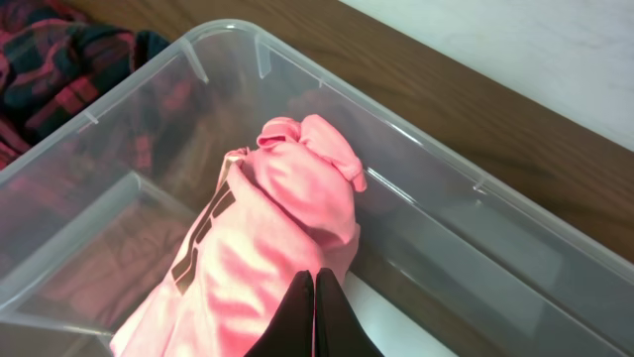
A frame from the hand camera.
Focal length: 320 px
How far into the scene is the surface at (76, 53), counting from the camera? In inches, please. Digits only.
9.8
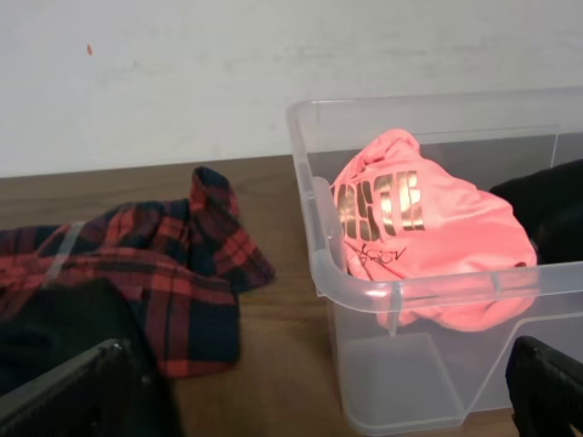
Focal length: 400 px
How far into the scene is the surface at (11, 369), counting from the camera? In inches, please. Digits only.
9.4
